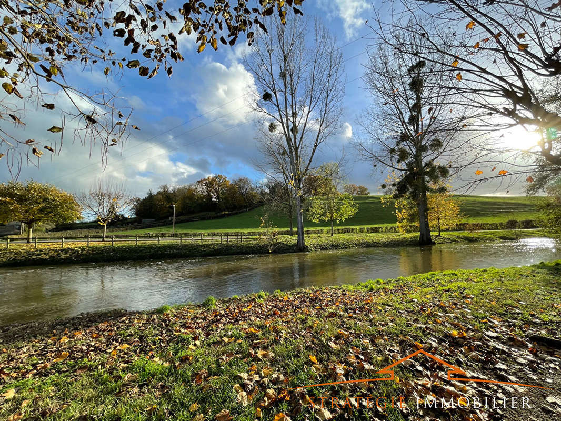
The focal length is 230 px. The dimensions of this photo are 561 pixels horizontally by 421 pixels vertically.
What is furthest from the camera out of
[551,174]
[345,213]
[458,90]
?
[345,213]

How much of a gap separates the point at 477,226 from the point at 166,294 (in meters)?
40.2

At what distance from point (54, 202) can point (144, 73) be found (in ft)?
100

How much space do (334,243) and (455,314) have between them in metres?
18.3

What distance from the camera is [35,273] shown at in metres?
13.9

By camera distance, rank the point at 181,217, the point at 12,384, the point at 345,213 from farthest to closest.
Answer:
the point at 181,217 > the point at 345,213 > the point at 12,384

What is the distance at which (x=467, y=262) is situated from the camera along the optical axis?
13805 millimetres

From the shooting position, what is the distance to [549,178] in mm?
6344

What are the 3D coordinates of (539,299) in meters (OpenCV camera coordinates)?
(5.89, 2.02, 5.28)

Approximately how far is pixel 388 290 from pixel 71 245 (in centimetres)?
2556

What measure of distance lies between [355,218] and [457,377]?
50141 millimetres

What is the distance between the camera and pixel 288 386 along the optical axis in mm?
2592

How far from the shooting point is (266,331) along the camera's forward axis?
4.16 m

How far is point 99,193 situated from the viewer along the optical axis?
1056 inches

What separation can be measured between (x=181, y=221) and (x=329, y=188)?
4057 centimetres

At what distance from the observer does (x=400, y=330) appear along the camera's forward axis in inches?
151

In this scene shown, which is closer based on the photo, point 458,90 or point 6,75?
point 6,75

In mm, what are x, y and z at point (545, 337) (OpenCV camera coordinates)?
(3828, 1829, 3350)

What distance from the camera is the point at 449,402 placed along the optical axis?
2232 mm

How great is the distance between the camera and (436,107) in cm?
436

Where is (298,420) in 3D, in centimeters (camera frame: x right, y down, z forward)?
(17, 191, 211)

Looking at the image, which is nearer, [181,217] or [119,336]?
[119,336]

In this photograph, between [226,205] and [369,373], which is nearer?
[369,373]
